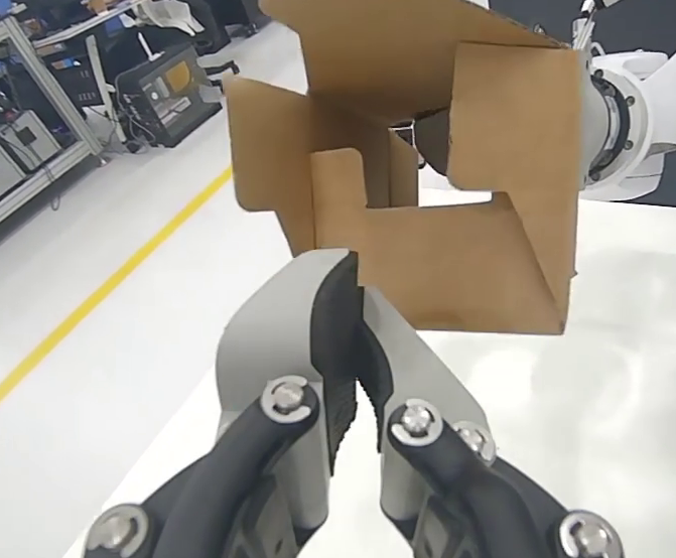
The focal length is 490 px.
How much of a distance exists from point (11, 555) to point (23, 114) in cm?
238.1

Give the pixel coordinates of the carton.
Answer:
[510,163]

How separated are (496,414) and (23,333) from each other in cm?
211.3

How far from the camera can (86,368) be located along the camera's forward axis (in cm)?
170.3

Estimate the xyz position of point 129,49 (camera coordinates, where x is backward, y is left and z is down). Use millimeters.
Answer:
(-2928, 1259, -1383)

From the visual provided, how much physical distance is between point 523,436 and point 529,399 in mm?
37

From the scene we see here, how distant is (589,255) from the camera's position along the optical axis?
51.3 cm

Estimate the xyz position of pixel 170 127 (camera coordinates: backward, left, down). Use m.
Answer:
(-2.866, 0.983, -0.892)

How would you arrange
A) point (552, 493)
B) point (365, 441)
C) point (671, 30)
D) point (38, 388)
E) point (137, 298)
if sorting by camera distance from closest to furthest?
1. point (552, 493)
2. point (365, 441)
3. point (671, 30)
4. point (38, 388)
5. point (137, 298)

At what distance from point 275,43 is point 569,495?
401.7 cm

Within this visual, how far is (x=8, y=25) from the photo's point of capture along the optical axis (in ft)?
8.317

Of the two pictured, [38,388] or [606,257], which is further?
[38,388]

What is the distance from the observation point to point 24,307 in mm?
2112

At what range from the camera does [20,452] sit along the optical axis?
151.5 cm

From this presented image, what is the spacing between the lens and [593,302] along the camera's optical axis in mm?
471

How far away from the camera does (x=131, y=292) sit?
76.69 inches

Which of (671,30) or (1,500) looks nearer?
(671,30)

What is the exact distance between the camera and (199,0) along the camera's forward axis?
3.259 meters
